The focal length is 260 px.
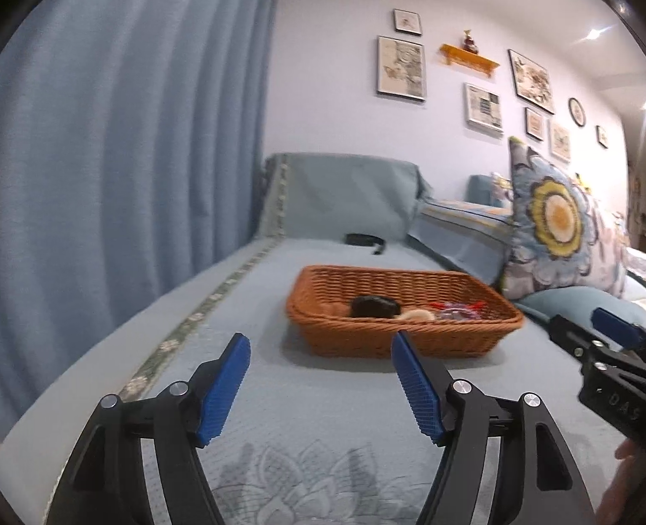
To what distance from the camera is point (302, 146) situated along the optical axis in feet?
4.498

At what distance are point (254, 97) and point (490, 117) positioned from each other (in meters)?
1.462

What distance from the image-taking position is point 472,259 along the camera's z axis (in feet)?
2.192

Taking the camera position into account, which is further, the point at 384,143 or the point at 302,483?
the point at 384,143

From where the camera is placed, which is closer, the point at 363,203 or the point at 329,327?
the point at 329,327

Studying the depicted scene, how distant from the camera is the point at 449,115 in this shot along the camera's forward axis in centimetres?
129.1

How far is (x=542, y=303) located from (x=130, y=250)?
2.873 ft

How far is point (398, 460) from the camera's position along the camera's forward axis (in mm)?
146

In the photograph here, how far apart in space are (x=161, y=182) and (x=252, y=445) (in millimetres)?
655

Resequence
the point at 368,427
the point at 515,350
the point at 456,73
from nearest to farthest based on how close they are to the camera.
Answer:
the point at 368,427
the point at 515,350
the point at 456,73

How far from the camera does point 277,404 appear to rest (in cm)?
20.6

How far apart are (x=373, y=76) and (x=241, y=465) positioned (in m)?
1.733

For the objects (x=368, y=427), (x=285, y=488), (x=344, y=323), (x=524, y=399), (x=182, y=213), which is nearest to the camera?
(x=524, y=399)

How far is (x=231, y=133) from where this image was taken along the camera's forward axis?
0.843 metres

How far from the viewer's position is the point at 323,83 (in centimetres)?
127.6

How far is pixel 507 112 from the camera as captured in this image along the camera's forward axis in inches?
48.85

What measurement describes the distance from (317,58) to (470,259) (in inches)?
56.51

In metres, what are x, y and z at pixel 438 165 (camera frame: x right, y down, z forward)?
(0.698, -0.592, 1.378)

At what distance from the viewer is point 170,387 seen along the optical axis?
6.7cm

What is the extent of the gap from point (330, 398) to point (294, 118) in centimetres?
148.4

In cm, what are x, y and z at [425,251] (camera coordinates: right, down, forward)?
(43.7, -5.1, 104.8)

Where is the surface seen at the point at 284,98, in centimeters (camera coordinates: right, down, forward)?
(-22.4, -97.2, 130.3)

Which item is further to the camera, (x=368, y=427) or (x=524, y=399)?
(x=368, y=427)
